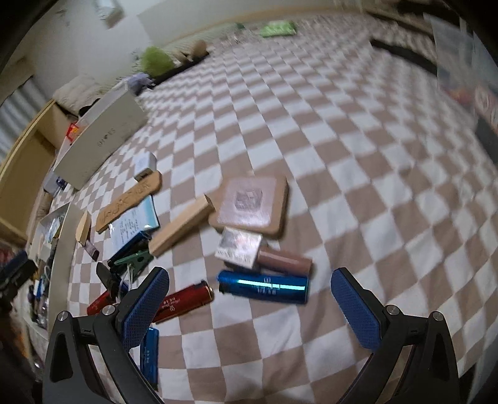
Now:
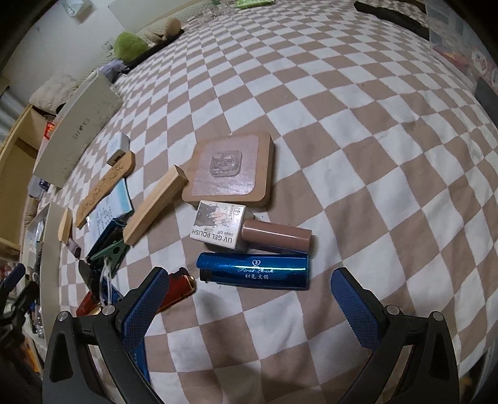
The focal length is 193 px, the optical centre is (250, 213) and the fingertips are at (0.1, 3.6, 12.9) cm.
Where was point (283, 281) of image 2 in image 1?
[287, 297]
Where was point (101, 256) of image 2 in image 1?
[125, 262]
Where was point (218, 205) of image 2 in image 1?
[240, 232]
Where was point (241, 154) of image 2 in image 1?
[261, 192]
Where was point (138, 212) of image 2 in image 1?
[166, 229]
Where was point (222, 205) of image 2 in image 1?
[243, 232]
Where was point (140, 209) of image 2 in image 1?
[168, 227]
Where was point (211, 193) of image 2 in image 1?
[234, 222]
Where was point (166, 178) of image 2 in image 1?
[195, 204]
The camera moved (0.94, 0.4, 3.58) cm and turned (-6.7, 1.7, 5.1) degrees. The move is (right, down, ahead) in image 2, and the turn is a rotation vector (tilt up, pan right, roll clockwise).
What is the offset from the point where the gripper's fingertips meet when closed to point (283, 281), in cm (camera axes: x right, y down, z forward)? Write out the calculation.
Same point in image 1: (287, 297)
Lens distortion: too large to triangulate
Depth ≈ 11.5 cm
Right of the camera ≈ 2.1 cm
Down from the camera ≈ 4.3 cm
Offset = (right, down, depth) - fingertips = (2.1, 4.3, 11.5) - (0.1, 3.6, 12.9) = (2.0, 0.7, -1.4) cm
Would the fingertips close on that exact spot? yes
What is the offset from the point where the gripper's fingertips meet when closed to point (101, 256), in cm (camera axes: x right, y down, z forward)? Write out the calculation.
Same point in image 1: (125, 262)
Lens distortion: too large to triangulate
Depth ≈ 16.0 cm
Right of the camera ≈ -16.4 cm
Down from the camera ≈ 4.6 cm
Offset = (right, down, depth) - fingertips = (-16.4, 4.6, 16.0) - (0.1, 3.6, 12.9) = (-16.5, 1.0, 3.1) cm
Would the fingertips close on that exact spot? no
